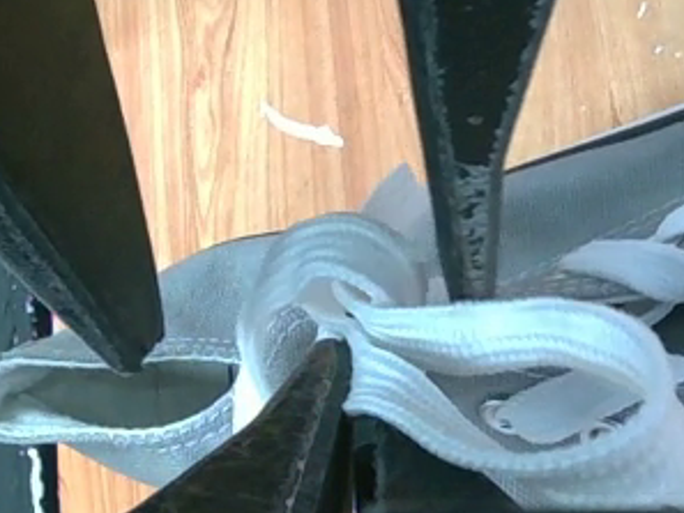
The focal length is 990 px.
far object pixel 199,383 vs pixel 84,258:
pixel 199,383
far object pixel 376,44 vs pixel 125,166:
pixel 376,44
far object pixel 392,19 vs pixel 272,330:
pixel 392,19
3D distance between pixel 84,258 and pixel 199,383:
89 mm
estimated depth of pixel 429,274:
138 mm
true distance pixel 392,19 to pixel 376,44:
8 mm
